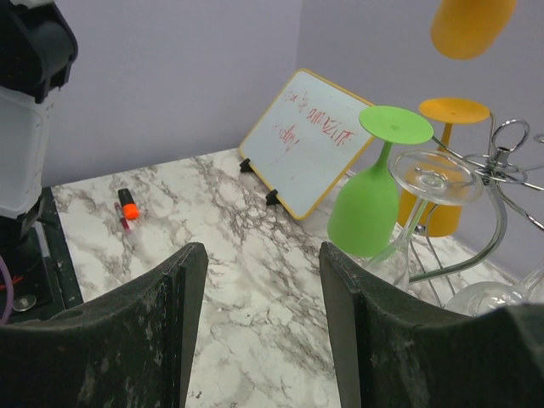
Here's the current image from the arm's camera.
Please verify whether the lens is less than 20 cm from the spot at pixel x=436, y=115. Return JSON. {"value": false}
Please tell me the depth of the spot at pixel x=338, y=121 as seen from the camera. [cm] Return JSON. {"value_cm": 71.8}
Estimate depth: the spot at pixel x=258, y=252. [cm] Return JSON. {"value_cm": 64.7}
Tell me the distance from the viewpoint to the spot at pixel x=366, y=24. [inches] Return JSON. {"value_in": 30.5}
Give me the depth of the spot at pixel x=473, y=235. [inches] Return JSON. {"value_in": 28.3}
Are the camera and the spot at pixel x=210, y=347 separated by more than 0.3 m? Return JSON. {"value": true}
